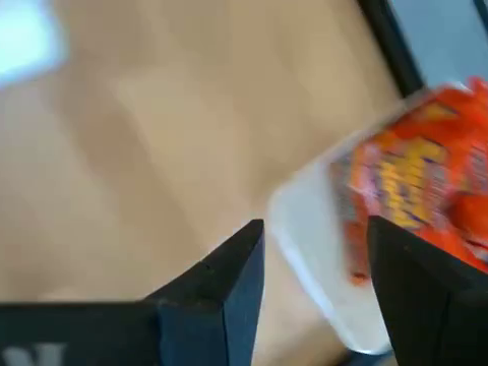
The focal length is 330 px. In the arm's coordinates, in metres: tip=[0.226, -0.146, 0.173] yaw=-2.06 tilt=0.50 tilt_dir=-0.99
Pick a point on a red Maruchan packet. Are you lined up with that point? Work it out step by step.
Red Maruchan packet: at (434, 183)
Spot straight below the gripper: (237, 220)
Gap right in the picture ≈ 0.129 m
Gap up in the picture ≈ 0.029 m
Picture right, in the arm's axes = (cos(yaw), sin(yaw)) = (cos(-2.06), sin(-2.06)) = (-0.470, -0.883)
Picture up, in the arm's axes = (-sin(yaw), cos(yaw)) = (0.883, -0.470)
Move = gap right × picture right + gap up × picture up = 0.129 × (-0.470, -0.883) + 0.029 × (0.883, -0.470) = (-0.035, -0.128) m
New position = tip + move = (0.226, -0.146) + (-0.035, -0.128) = (0.191, -0.274) m
Distance to move = √((-0.035)² + (-0.128)²) = 0.133 m
Lined up (within 0.02 m)? 0.133 ≥ 0.02, so no
